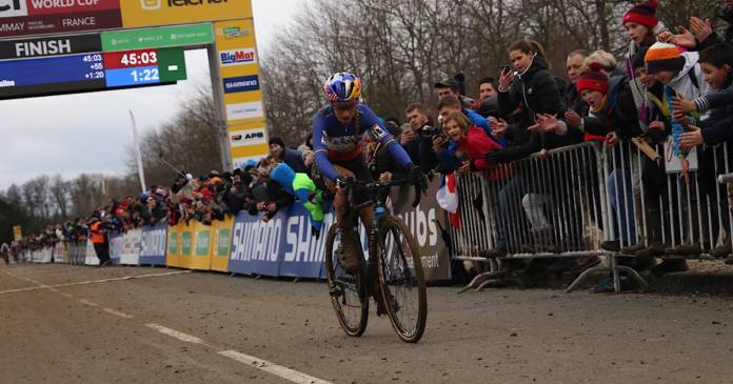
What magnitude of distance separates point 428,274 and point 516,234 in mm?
1982

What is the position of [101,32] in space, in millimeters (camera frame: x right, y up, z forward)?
(-7267, 4392, 27016)

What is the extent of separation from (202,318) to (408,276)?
13.5 ft

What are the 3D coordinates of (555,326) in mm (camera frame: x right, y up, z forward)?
(1448, -1033, 7543)

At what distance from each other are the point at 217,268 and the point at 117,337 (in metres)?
10.7

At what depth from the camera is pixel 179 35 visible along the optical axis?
27984 mm

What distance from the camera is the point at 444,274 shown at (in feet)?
39.1

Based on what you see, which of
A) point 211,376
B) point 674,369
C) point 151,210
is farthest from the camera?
point 151,210

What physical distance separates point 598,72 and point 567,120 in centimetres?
53

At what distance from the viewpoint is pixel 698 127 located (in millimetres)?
7707

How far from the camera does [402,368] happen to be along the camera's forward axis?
616cm

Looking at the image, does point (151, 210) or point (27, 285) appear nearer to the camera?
point (27, 285)

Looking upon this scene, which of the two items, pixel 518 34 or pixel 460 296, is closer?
pixel 460 296

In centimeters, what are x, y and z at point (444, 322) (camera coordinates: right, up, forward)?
(68, -113, 849)

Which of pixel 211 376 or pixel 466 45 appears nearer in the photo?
pixel 211 376

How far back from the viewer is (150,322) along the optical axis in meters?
10.6

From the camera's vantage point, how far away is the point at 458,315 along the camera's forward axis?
8.98 meters

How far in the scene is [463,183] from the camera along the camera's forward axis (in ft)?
37.5

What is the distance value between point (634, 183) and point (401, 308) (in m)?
2.65

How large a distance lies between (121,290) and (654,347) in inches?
475

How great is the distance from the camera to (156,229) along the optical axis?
27.1 metres

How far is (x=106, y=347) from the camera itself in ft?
28.2

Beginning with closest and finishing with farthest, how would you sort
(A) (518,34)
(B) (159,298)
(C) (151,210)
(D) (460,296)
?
(D) (460,296)
(B) (159,298)
(C) (151,210)
(A) (518,34)
